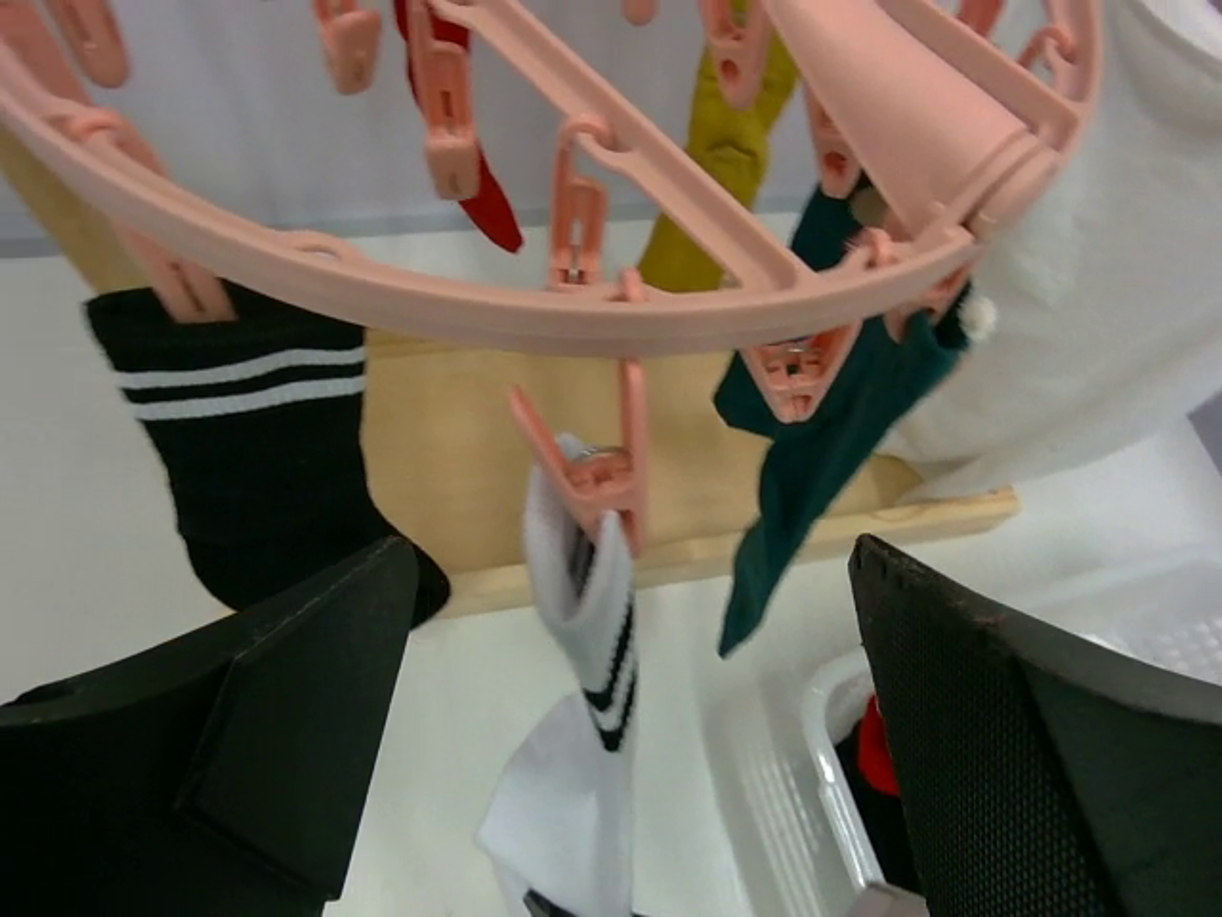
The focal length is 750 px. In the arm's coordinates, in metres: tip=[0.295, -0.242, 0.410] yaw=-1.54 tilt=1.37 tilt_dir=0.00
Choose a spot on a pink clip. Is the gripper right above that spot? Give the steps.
Pink clip: at (440, 62)
Where the gripper would land: (604, 611)
Error right in the picture: about -0.056 m
Error up in the picture: about 0.161 m
Picture right, in the arm's axes = (cos(yaw), sin(yaw)) = (cos(-1.54), sin(-1.54)) = (0.031, -1.000)
Picture up, in the arm's axes = (-sin(yaw), cos(yaw)) = (1.000, 0.031)
Move = error right * picture right + error up * picture up = -0.056 * (0.031, -1.000) + 0.161 * (1.000, 0.031) = (0.159, 0.061) m
Target = tip + move = (0.295, -0.242) + (0.159, 0.061) = (0.454, -0.181) m
Length of the move = sqrt(0.159^2 + 0.061^2) = 0.170 m
Lined up (within 0.02 m)? 0.170 >= 0.02, so no
